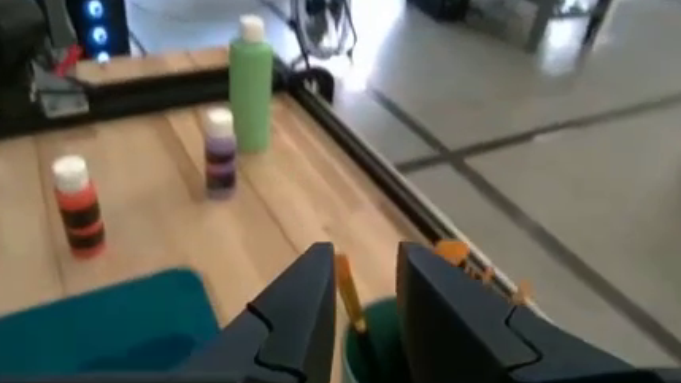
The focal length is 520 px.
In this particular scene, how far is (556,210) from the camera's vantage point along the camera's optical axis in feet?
6.668

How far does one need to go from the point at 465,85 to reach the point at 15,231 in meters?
2.578

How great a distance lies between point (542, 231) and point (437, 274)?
1.981 m

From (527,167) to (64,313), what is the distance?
2.131 meters

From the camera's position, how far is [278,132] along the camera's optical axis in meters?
0.689

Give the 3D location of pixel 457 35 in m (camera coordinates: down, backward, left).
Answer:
(-1.005, -3.333, -0.757)

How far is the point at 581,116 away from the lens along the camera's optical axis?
8.719 feet

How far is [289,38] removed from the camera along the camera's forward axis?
9.784ft

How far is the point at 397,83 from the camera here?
2.728 meters

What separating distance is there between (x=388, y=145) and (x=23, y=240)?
1852mm

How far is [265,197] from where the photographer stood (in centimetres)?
58.3

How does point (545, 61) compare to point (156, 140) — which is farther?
point (545, 61)

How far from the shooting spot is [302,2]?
2538 mm

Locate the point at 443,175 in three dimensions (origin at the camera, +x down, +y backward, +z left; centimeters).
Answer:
(-6.6, -212.7, -42.0)

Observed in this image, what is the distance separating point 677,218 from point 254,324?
2413mm

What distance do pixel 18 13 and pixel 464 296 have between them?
62.0 cm

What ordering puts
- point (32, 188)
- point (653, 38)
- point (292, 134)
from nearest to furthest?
point (32, 188)
point (292, 134)
point (653, 38)

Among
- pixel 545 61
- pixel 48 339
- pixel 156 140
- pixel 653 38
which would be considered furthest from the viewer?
pixel 653 38

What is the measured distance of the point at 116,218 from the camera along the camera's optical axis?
53.0 cm

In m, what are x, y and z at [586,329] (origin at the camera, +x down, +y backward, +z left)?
(0.418, -1.586, -0.745)

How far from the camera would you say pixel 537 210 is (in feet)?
6.621

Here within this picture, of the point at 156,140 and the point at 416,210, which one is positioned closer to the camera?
the point at 416,210

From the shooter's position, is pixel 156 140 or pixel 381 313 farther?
pixel 156 140
